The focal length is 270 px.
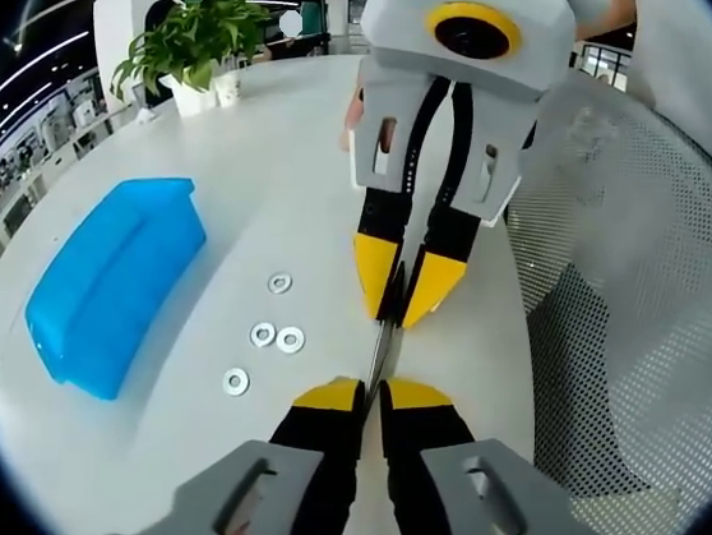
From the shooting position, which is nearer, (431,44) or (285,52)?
(431,44)

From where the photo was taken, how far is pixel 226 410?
11.4 centimetres

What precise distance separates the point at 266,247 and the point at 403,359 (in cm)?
12.3

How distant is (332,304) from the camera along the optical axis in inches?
6.19

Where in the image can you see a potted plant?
(193,45)

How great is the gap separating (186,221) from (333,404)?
0.538 feet

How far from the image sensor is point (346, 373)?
130 millimetres

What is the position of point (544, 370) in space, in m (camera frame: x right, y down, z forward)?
(0.122, 0.070, 0.135)

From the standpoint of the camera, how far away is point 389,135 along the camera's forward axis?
0.364 ft

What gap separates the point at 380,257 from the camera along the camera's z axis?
0.125 meters

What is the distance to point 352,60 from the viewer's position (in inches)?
39.27

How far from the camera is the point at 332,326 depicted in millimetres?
148

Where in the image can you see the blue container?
[110,282]

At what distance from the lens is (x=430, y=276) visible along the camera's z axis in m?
0.122

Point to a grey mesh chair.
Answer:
(633, 333)

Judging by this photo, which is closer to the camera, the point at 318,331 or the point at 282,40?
the point at 318,331

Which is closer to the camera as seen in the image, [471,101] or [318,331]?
[471,101]

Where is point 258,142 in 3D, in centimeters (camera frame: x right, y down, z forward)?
(-13.4, -16.7, 31.9)

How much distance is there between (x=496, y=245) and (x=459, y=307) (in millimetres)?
69

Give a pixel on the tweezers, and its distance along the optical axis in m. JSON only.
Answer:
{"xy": [380, 344], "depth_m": 0.138}

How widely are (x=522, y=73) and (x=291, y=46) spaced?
2.021m
